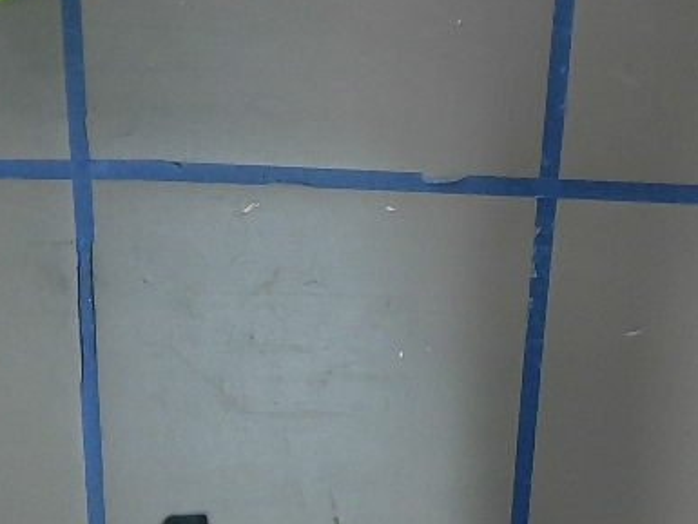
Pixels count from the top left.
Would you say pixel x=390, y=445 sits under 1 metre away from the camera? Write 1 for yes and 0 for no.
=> 1
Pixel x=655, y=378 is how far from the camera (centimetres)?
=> 43.4 centimetres.
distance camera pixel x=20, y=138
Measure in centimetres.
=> 44.4 centimetres.
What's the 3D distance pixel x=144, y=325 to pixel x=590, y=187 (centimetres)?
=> 24.2 centimetres.
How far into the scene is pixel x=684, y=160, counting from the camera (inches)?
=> 16.3 inches.
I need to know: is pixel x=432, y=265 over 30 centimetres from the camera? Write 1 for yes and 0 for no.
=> 1
